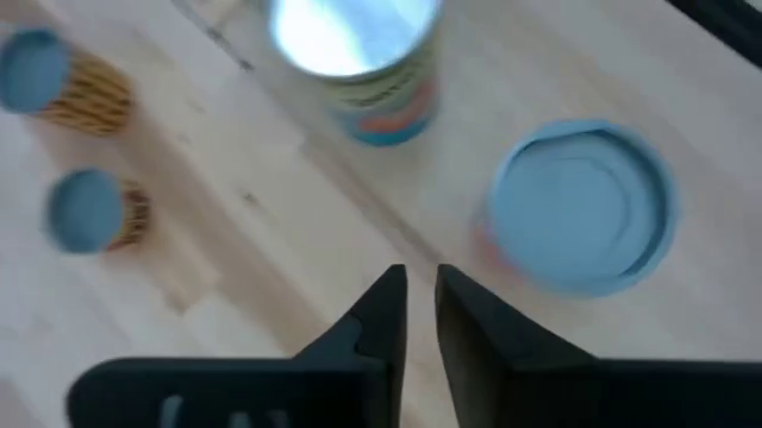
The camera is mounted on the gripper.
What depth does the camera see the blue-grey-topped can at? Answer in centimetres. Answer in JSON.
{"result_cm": 14.5}

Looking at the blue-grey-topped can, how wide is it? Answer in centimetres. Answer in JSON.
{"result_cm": 6.3}

